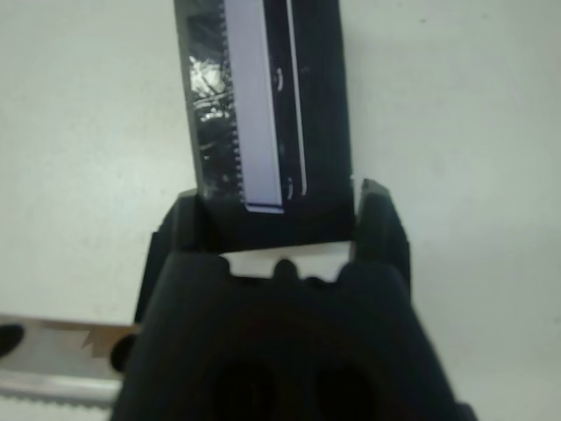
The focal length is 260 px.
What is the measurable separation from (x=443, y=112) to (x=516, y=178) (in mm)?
46

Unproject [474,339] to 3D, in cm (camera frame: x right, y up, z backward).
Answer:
(9.2, -5.6, -11.2)

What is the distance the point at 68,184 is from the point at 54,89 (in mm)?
45

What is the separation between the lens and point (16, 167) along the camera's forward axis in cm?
11.2

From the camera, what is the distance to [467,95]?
0.120 m

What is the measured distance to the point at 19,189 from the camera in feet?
0.367

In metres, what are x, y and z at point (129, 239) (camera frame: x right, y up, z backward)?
(-0.059, -0.012, -0.112)

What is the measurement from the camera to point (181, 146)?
115 mm

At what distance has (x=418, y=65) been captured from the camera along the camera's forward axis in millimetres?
121

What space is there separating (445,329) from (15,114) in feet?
0.702

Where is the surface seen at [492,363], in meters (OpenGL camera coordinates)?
(0.100, -0.067, -0.111)

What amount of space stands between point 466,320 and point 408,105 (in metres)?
0.100

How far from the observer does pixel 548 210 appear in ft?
0.384

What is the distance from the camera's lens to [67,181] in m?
0.113

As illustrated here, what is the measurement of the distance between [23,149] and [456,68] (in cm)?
20.3

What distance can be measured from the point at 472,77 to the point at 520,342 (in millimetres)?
124

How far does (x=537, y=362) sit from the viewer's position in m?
0.111

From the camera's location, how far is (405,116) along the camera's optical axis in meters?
0.119
